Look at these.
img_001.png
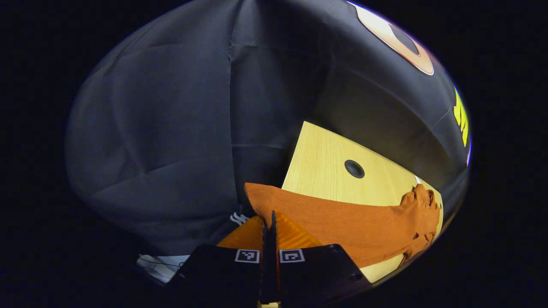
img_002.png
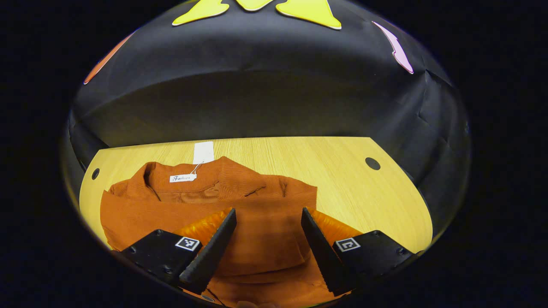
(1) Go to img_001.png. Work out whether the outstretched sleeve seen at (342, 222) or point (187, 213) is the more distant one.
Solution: point (187, 213)
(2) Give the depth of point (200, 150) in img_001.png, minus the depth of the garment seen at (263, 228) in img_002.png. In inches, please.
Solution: 5.3
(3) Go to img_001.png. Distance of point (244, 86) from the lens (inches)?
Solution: 11.4
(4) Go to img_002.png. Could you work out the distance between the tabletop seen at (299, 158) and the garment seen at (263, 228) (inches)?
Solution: 7.4
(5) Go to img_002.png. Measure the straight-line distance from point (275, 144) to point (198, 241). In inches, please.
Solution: 11.1
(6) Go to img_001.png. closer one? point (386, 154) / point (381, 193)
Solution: point (381, 193)
